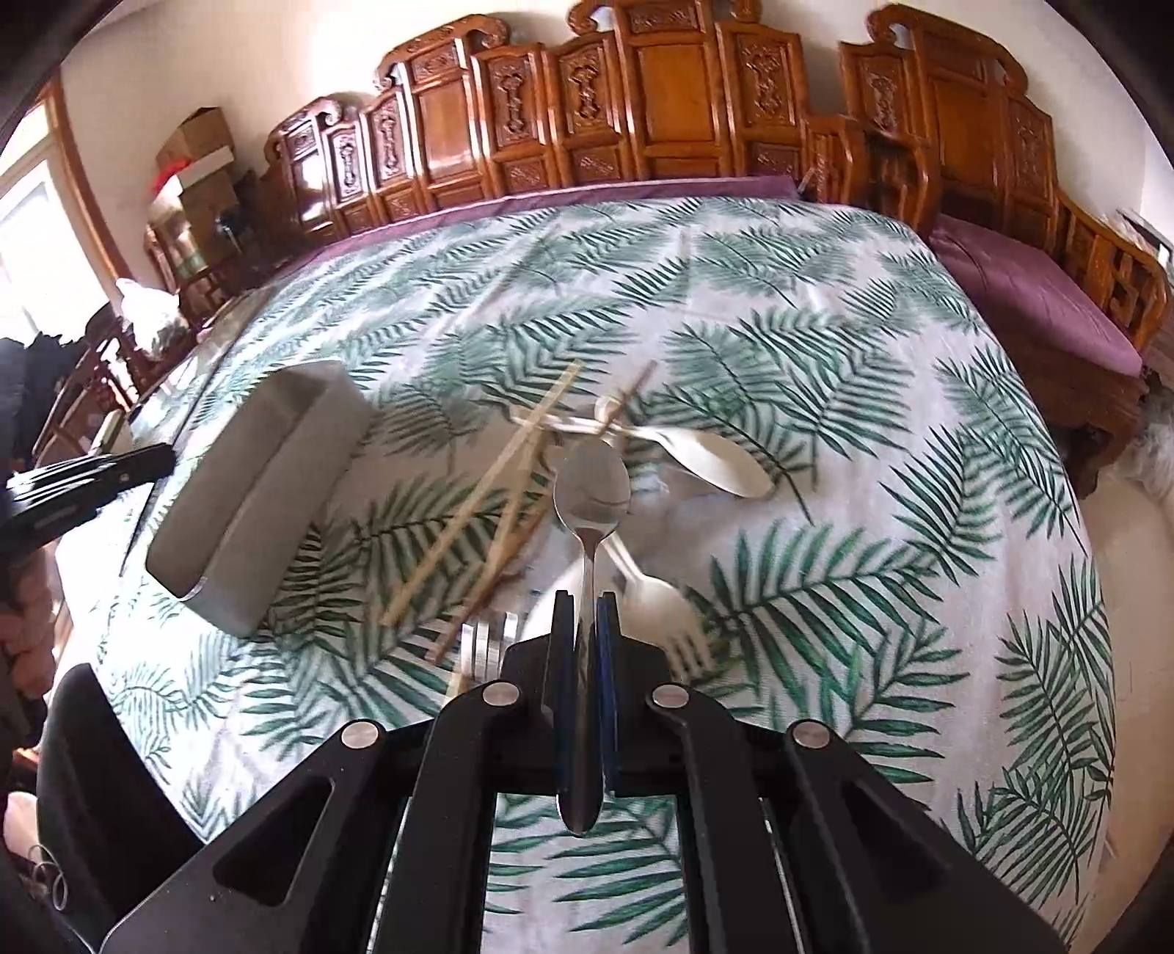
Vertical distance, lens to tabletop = 7.4 inches.
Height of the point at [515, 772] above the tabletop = 4.3 inches.
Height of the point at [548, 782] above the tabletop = 4.3 inches.
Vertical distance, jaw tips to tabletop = 2.6 inches.
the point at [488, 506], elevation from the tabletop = 0.0 inches.
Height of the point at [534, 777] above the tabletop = 4.3 inches.
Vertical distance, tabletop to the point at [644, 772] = 4.2 inches.
